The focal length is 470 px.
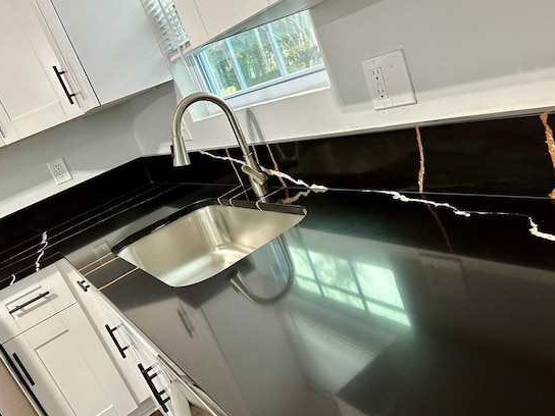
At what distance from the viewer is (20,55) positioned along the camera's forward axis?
1.85 metres

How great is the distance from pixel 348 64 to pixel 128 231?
43.4 inches

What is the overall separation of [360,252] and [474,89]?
397mm

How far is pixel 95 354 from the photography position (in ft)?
6.32

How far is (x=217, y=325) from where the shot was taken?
88 cm

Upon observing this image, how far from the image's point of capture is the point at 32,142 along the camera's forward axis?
2.35m

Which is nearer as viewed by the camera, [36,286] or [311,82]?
[311,82]

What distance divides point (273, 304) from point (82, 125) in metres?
1.97

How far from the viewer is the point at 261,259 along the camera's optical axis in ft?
3.66

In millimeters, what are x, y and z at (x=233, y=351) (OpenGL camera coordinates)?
(-74, -238, -781)

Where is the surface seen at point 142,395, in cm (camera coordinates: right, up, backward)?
(-58, -80, -202)

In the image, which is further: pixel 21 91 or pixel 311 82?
pixel 21 91

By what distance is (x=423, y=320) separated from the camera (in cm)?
69

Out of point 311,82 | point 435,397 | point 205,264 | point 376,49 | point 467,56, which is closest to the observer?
point 435,397

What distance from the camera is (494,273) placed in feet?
2.48

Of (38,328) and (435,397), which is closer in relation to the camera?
(435,397)

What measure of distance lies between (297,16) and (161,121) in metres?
1.04

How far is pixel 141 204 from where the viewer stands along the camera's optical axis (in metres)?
2.25

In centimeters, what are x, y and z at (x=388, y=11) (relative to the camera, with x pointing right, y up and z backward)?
(24, 42, -102)

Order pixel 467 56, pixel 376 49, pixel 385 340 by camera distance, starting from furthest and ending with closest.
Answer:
pixel 376 49, pixel 467 56, pixel 385 340

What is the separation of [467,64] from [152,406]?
6.35 ft

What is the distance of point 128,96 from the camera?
1.91 m

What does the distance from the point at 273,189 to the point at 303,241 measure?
0.51 meters
